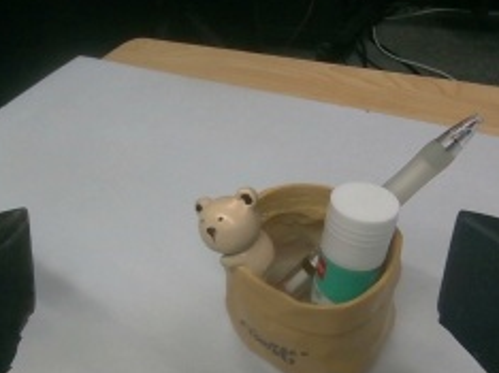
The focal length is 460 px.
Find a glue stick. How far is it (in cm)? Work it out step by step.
Position in the image: (363, 207)
Opposite edges: (323, 238), (387, 253)
Size in pixels = √((387 - 323)² + (253 - 238)²) = 66 px
Physical size ≈ 2.4 cm
Distance = focal length · physical size / size in pixels = 460 · 2.4 / 66 = 16.7 cm
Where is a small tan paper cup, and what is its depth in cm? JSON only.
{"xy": [320, 339], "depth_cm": 19.4}
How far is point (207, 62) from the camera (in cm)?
56.1
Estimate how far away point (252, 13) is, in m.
1.538
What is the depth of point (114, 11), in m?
1.373
